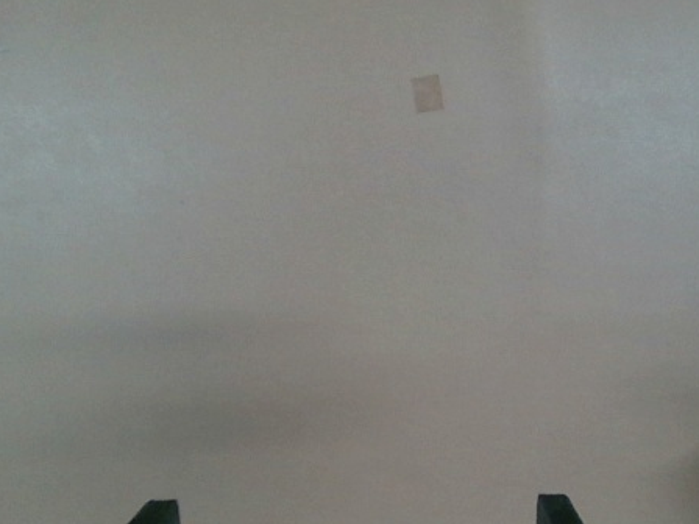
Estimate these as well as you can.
[request] Estimate depth: the surface at 259,418. Roughly is fine. Write numbers in words.
[reply] twenty-two inches
[request] What's the as-the-crow-flies distance from the surface at 142,53 to the surface at 634,81? Roughly is fine. Write numbers in words.
[reply] seventeen inches
[request] Give me the range from the camera to the surface at 142,53. Roughly is fine. Write numbers in words.
[reply] twenty-two inches
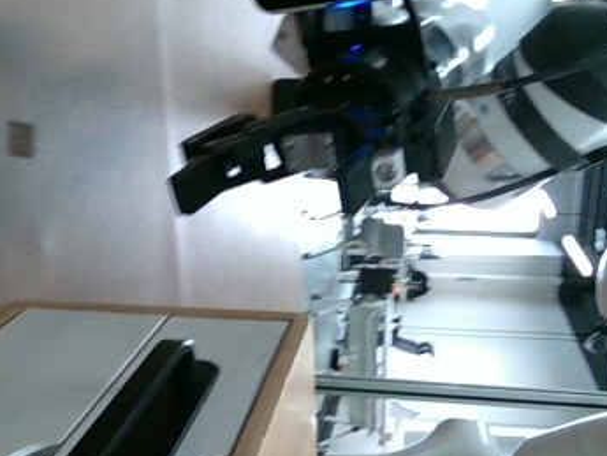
[request] Estimate depth: the surface at 55,39. Roughly is fine. Write numbers in words.
[reply] twenty inches
[request] What's the as-the-crow-flies distance from the surface at 409,6 to the surface at 287,37? Roughly is fine. Write numbers in words.
[reply] three inches
[request] Give me the range from the camera to the surface at 183,451. Roughly is fine. Write numbers in words.
[reply] twelve inches
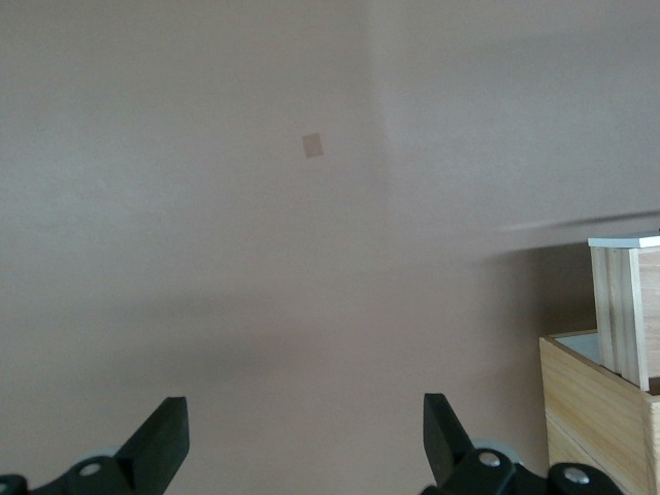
[request] Estimate depth: the surface at 103,292. Roughly is fine. Write numbers in words.
[reply] twenty-two inches
[request] What's the as-the-crow-flies distance from the surface at 103,292 to the surface at 607,278? Roughly is fine. Write numbers in words.
[reply] twenty-five inches
[request] Give me the range from the camera to the surface at 593,227. Roughly is fine. Write numbers in words.
[reply] twenty-two inches
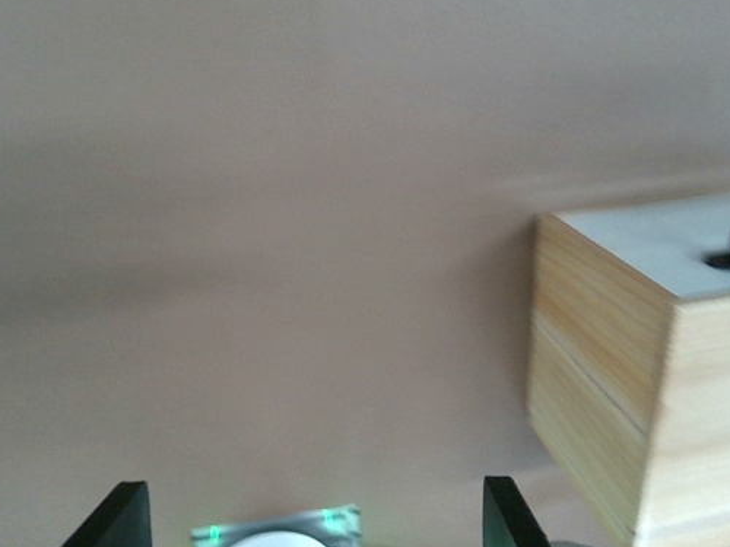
[request] Estimate depth: the surface at 640,5. Roughly is fine. Write numbers in words.
[reply] nineteen inches
[request] What's the as-the-crow-flies distance from the surface at 666,445 to the surface at 183,238? Roughly is fine. Write numbers in words.
[reply] seventeen inches
[request] Give me the range from the camera to the surface at 329,466. Roughly is fine. Write numbers in words.
[reply] twenty-five inches
